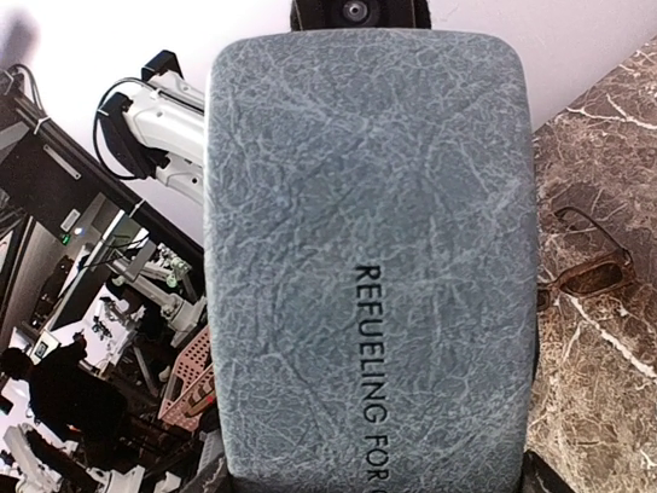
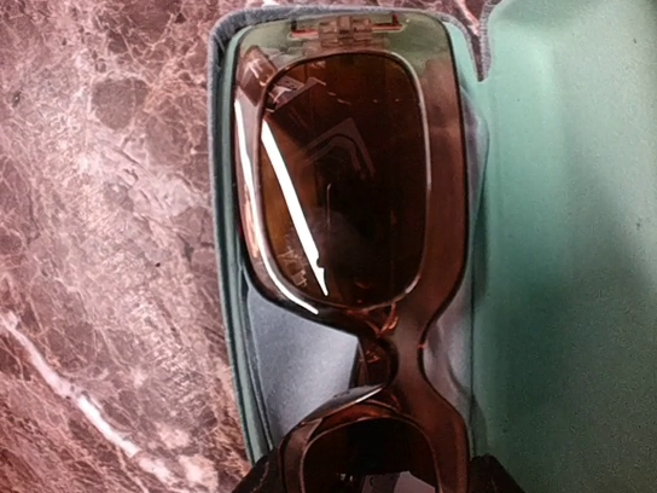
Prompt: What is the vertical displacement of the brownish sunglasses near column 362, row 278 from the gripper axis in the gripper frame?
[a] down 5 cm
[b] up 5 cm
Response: b

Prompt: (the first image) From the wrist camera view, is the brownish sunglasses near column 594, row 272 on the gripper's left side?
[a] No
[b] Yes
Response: a

